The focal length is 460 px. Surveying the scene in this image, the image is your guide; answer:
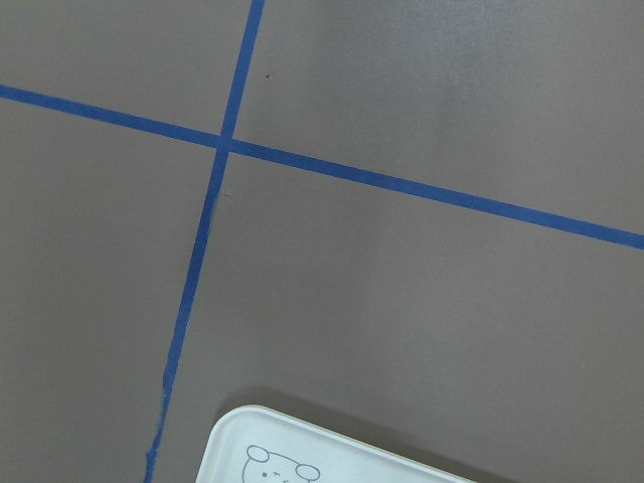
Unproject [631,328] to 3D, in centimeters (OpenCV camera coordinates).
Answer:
(22.7, 6.5, 33.9)

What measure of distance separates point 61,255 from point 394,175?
275 millimetres

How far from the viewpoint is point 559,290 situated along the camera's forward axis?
34.3cm

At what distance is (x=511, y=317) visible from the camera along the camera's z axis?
13.65 inches

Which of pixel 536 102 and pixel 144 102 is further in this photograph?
pixel 144 102

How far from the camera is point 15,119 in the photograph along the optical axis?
14.79 inches

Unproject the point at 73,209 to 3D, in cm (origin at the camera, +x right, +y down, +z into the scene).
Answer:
(-20.0, -2.4, 37.4)

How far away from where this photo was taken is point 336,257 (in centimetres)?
35.7

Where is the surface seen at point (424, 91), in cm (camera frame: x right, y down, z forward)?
(7.6, -11.1, 34.5)

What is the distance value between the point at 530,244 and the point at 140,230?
300 mm

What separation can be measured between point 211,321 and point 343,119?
0.188m

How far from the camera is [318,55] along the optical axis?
35.1cm

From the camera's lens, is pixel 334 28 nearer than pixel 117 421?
Yes

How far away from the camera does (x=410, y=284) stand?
353 mm

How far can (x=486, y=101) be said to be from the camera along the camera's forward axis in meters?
0.341

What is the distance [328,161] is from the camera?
35.4 cm

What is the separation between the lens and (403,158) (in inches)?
13.73

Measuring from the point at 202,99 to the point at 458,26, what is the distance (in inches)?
7.85

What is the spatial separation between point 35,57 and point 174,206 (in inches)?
6.53

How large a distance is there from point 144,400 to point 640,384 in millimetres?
381
